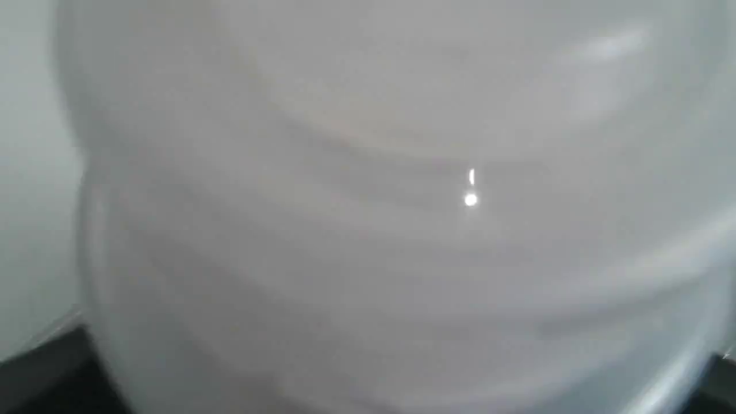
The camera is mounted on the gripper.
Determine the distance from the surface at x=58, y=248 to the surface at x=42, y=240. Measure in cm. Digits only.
0.8

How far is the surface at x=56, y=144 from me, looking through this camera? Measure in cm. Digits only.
22.7

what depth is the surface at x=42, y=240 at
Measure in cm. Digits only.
20.5

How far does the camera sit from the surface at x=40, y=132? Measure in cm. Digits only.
23.1

